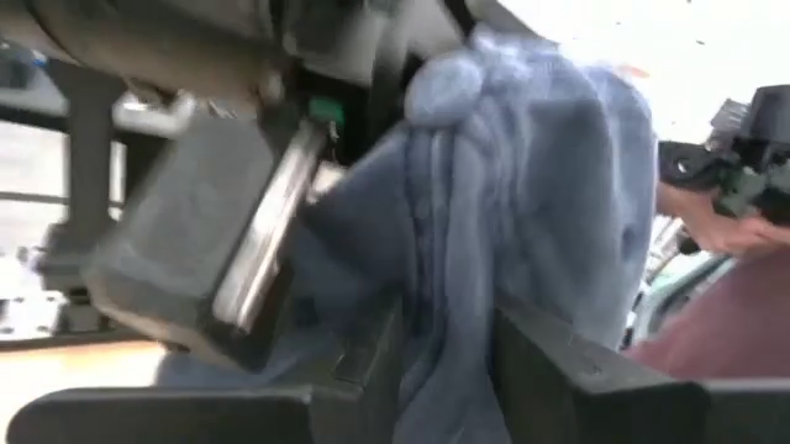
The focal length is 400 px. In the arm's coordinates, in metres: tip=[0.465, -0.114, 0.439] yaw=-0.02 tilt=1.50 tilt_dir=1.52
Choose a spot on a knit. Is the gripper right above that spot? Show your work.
Knit: at (457, 248)
Going straight down, the gripper lands at: (435, 295)
Offset right in the picture ~ -0.004 m
Offset up in the picture ~ -0.012 m (measured parallel to the ground, though from here the point appears above the landing spot)
Picture right, in the arm's axes = (cos(yaw), sin(yaw)) = (cos(-0.02), sin(-0.02)) = (1.000, -0.020)
Picture up, in the arm's axes = (-sin(yaw), cos(yaw)) = (0.020, 1.000)
Move = offset right * picture right + offset up * picture up = -0.004 * (1.000, -0.020) + (-0.012) * (0.020, 1.000) = (-0.004, -0.012) m
New position = tip + move = (0.465, -0.114) + (-0.004, -0.012) = (0.461, -0.126) m
Length of the move = sqrt((-0.004)**2 + (-0.012)**2) = 0.013 m
Lined up (within 0.02 m)? 0.013 < 0.02, so yes
